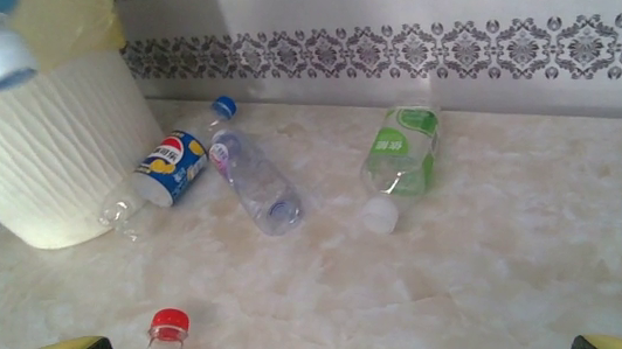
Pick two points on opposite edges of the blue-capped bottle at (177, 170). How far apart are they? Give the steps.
Real size ≈ 5.7 cm
Endpoints: (154, 149), (190, 183)
Size in pixels = √((190 − 154)² + (183 − 149)²) = 50 px
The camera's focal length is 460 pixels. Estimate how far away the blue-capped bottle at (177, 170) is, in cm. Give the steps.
Depth = focal length × real size ÷ size in pixels = 460 × 5.7 ÷ 50 = 52.4 cm
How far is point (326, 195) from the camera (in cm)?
50.3
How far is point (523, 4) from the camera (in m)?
0.454
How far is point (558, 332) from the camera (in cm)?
33.3
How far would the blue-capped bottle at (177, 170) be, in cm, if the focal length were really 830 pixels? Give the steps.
Depth = focal length × real size ÷ size in pixels = 830 × 5.7 ÷ 50 = 94.6 cm
